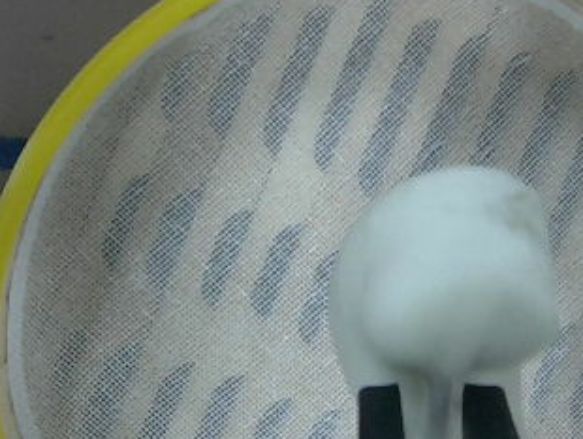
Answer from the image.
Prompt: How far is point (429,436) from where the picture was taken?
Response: I'd estimate 7.1 in.

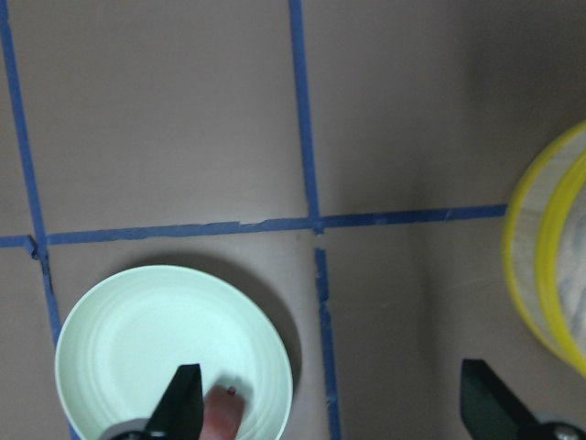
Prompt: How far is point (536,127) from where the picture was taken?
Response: I'd estimate 12.9 in.

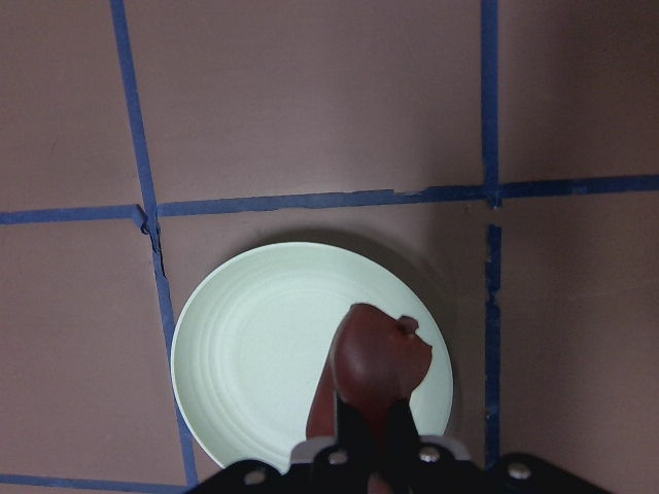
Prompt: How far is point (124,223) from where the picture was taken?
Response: I'd estimate 14.1 in.

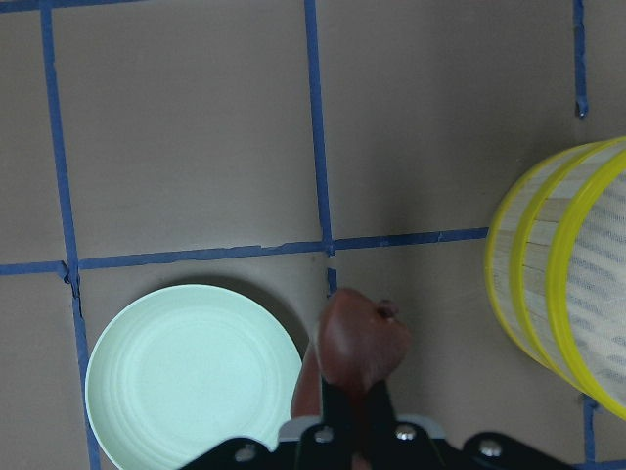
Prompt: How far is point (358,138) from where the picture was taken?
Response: I'd estimate 16.7 in.

